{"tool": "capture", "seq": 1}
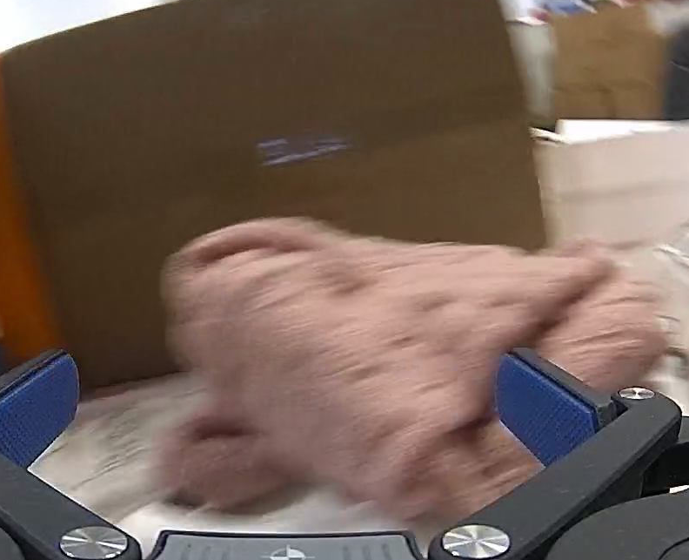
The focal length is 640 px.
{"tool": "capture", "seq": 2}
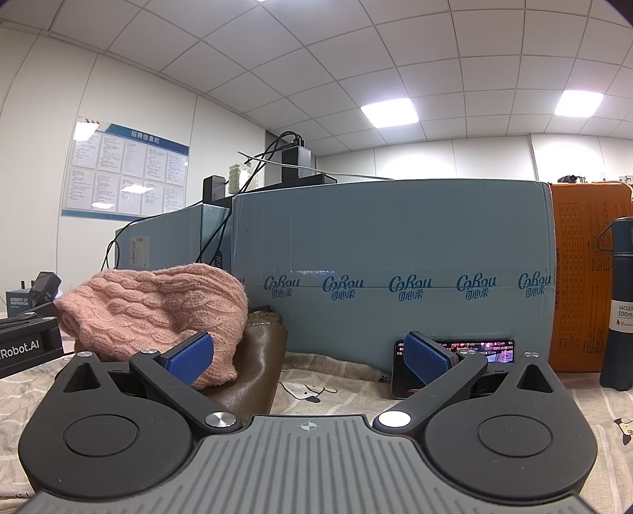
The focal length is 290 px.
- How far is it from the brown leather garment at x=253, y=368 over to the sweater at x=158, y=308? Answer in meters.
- Roughly 0.121 m.
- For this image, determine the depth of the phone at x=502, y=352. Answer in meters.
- It's 0.294 m away.
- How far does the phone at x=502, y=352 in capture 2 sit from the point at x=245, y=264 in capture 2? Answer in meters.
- 0.370 m
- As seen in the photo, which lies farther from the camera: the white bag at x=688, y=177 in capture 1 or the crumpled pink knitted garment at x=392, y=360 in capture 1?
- The white bag, I'd say.
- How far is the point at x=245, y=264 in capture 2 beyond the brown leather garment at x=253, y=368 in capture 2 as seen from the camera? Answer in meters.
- Around 0.157 m, I think.
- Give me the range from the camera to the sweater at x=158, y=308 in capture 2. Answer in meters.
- Approximately 0.287 m.
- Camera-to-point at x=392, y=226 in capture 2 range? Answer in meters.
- Maybe 0.358 m.
